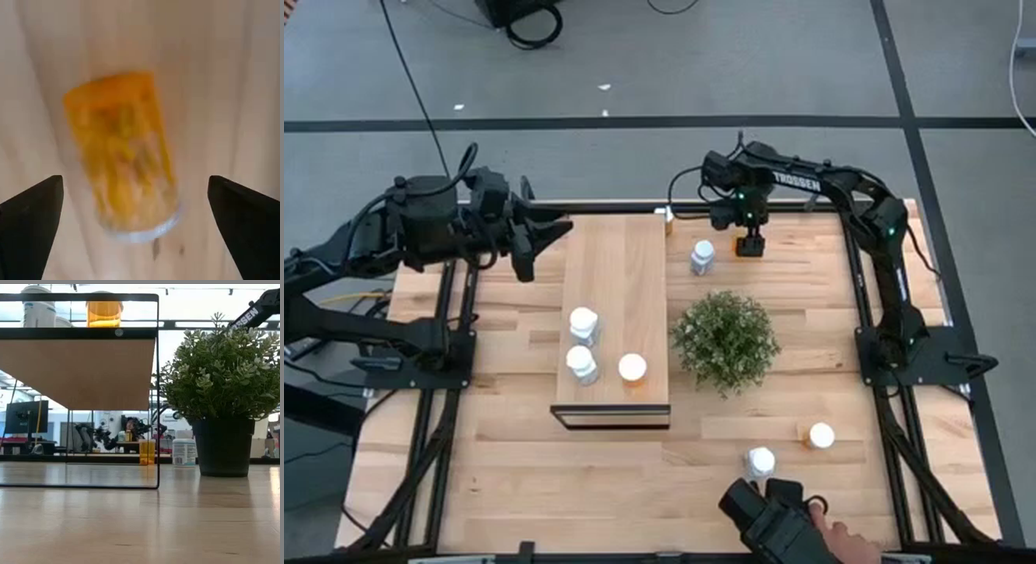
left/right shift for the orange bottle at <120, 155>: Left 0.7 centimetres
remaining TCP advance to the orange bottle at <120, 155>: 2.3 centimetres
